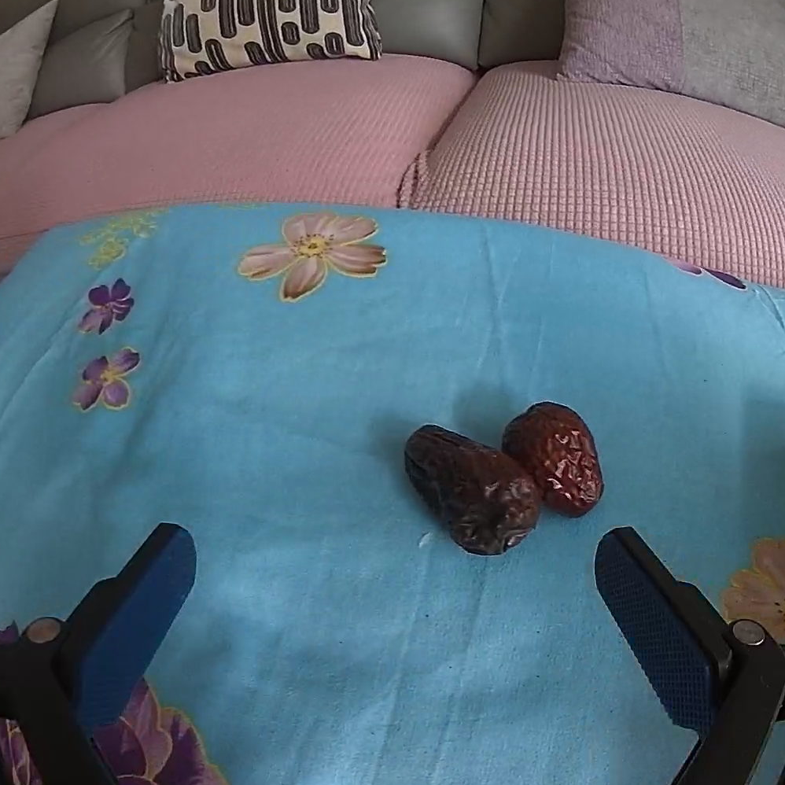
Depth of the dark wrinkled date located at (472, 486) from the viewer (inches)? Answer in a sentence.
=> Relative to the camera, the dark wrinkled date located at (472, 486) sits at a depth of 5.9 inches.
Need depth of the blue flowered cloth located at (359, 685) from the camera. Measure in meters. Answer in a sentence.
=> The blue flowered cloth located at (359, 685) appears at a camera distance of 0.137 meters.
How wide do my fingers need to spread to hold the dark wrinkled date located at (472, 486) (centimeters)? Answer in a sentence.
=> To grasp the dark wrinkled date located at (472, 486), the gripper must open about 3.1 centimeters.
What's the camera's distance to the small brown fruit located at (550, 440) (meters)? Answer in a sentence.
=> The small brown fruit located at (550, 440) lies at roughly 0.164 meters from the camera.
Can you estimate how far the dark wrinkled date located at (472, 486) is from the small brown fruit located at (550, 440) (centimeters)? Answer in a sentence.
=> A string stretched from the small brown fruit located at (550, 440) to the dark wrinkled date located at (472, 486) would measure 3.6 centimeters.
